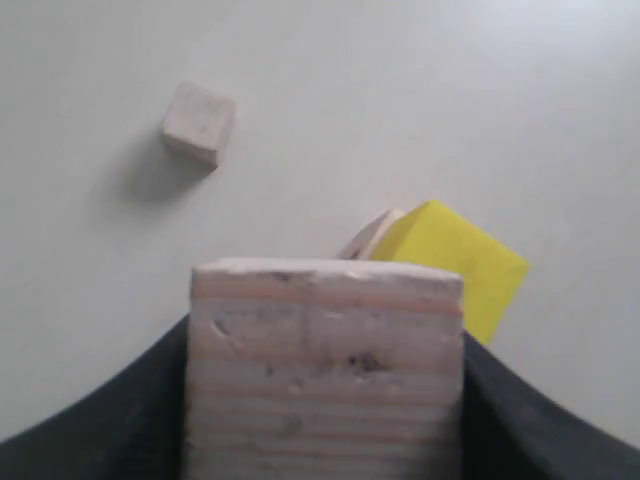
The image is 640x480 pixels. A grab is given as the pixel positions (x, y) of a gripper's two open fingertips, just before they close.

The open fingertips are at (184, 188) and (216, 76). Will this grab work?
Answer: Yes

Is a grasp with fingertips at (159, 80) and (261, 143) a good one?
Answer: Yes

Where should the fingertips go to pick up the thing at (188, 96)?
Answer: [[159, 115], [241, 146]]

